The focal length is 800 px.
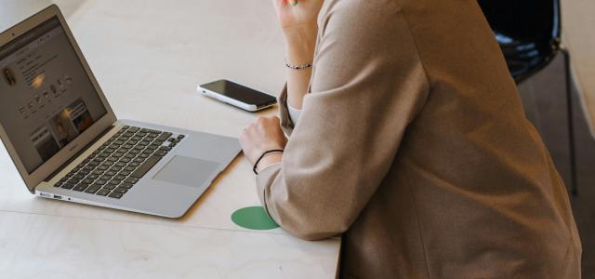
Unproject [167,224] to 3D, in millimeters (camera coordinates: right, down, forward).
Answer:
(-183, 120, 1130)

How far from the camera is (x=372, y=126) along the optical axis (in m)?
1.01

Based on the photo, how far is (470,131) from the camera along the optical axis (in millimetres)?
1044

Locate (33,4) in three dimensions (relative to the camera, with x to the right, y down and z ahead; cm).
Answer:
(-60, -31, 182)

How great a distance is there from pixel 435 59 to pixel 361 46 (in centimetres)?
10

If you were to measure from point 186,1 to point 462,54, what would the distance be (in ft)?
3.65

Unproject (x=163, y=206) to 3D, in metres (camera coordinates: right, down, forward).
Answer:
(-0.19, 0.10, 1.15)

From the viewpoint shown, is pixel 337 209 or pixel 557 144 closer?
pixel 337 209

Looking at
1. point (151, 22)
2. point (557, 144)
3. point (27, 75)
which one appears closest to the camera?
point (27, 75)

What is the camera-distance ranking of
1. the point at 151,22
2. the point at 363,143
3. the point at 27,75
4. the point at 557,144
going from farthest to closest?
the point at 557,144, the point at 151,22, the point at 27,75, the point at 363,143

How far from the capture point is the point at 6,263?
1044 millimetres

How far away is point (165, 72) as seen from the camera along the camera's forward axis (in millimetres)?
1606

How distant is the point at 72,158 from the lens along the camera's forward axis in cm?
128

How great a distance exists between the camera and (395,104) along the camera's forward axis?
3.29 feet

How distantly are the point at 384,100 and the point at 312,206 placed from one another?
0.18m

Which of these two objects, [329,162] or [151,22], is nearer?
[329,162]

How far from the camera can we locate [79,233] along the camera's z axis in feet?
3.62

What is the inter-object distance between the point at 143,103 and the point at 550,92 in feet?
7.37

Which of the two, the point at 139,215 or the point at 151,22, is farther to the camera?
the point at 151,22

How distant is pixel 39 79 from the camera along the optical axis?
1.24 metres

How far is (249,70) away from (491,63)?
0.67 meters

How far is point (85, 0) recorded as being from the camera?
1966 millimetres

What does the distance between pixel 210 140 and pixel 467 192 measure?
47 centimetres
